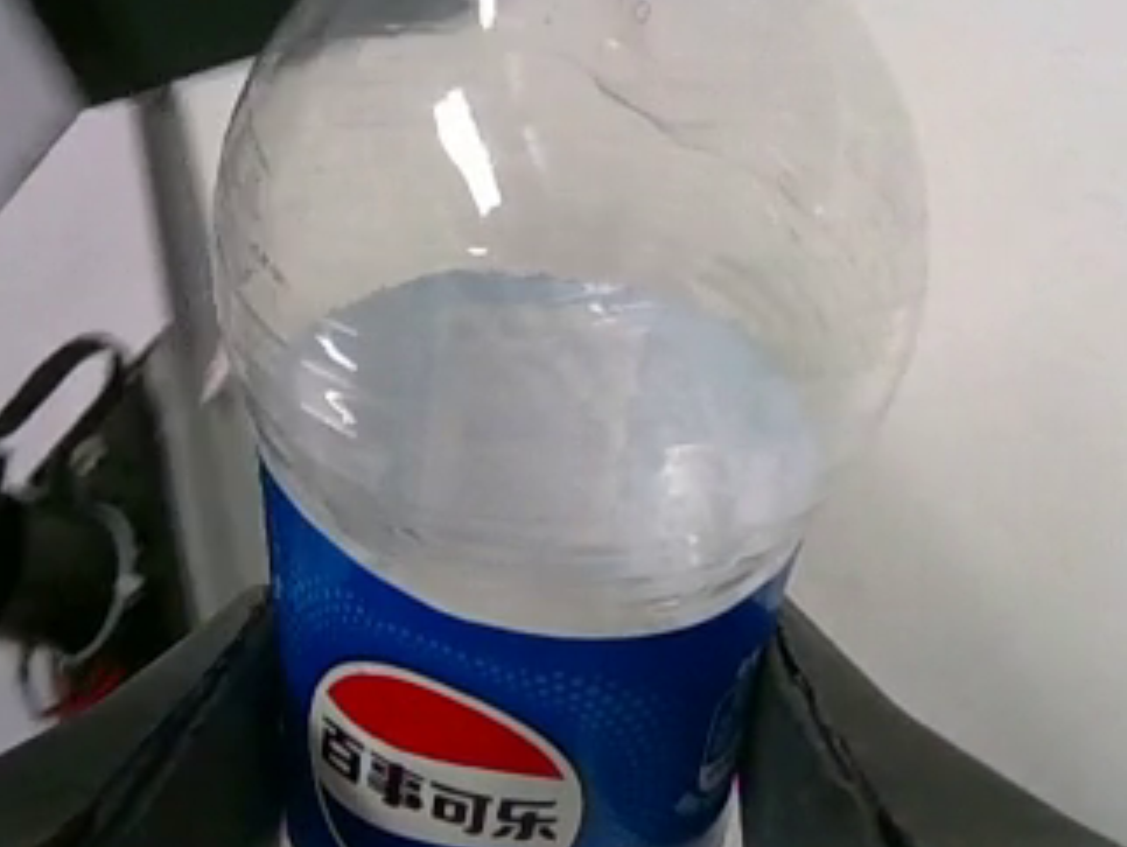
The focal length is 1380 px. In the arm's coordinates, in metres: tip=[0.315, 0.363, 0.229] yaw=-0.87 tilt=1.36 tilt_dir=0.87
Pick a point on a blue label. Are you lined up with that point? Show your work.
Blue label: at (505, 796)
Where the gripper would land, going straight down: (524, 617)
Error right in the picture ≈ 0.015 m
Error up in the picture ≈ -0.024 m
Picture right, in the arm's axes = (cos(yaw), sin(yaw)) = (cos(-0.87), sin(-0.87)) = (0.645, -0.764)
Picture up, in the arm's axes = (-sin(yaw), cos(yaw)) = (0.764, 0.645)
Move = error right · picture right + error up · picture up = 0.015 · (0.645, -0.764) + (-0.024) · (0.764, 0.645) = (-0.009, -0.027) m
New position = tip + move = (0.315, 0.363) + (-0.009, -0.027) = (0.306, 0.336) m
Length of the move = √((-0.009)² + (-0.027)²) = 0.028 m
Lined up (within 0.02 m)? 0.028 ≥ 0.02, so no
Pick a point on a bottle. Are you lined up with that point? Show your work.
Bottle: at (568, 190)
Where the gripper would land, going straight down: (524, 617)
Error right in the picture ≈ 0.044 m
Error up in the picture ≈ 0.012 m
Picture right, in the arm's axes = (cos(yaw), sin(yaw)) = (cos(-0.87), sin(-0.87)) = (0.645, -0.764)
Picture up, in the arm's axes = (-sin(yaw), cos(yaw)) = (0.764, 0.645)
Move = error right · picture right + error up · picture up = 0.044 · (0.645, -0.764) + 0.012 · (0.764, 0.645) = (0.038, -0.026) m
New position = tip + move = (0.315, 0.363) + (0.038, -0.026) = (0.353, 0.337) m
Length of the move = √(0.038² + (-0.026)²) = 0.046 m
Lined up (within 0.02 m)? 0.046 ≥ 0.02, so no
